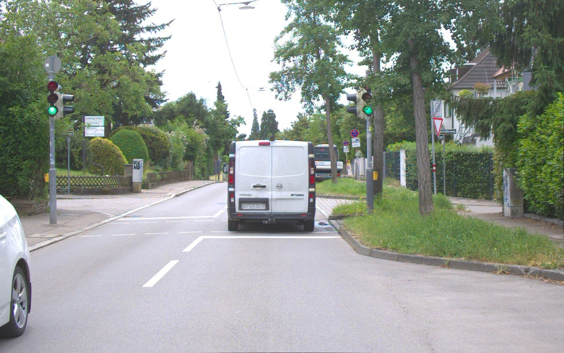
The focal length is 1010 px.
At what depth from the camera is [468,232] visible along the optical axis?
48.1 feet

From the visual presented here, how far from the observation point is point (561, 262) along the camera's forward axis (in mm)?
12851

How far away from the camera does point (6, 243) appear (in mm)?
8176

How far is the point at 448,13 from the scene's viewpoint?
16.7 m

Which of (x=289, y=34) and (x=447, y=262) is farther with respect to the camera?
(x=289, y=34)

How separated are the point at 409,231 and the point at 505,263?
2593mm

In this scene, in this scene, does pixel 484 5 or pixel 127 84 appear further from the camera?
pixel 127 84

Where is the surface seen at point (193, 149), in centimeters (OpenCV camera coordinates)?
(-572, -152, 6618)

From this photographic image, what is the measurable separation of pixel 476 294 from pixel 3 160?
17.9 metres

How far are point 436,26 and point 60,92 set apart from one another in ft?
33.2

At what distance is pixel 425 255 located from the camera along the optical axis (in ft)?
47.3

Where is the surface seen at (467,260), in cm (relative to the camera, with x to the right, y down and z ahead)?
(257, 118, 1379)

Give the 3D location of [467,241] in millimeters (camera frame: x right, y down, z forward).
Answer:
(2670, 977, 14345)

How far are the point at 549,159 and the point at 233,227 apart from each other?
7.14 meters

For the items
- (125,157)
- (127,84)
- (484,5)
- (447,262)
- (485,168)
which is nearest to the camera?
(447,262)

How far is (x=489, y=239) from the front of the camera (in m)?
14.0

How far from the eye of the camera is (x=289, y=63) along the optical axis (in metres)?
44.9

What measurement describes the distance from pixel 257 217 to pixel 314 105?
24273 millimetres

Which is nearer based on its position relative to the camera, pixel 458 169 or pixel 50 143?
pixel 50 143

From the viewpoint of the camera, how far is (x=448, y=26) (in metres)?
16.5

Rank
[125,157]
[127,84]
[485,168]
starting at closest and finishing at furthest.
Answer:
[485,168] → [125,157] → [127,84]

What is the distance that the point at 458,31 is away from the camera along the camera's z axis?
17.6m

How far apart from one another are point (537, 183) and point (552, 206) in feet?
2.86
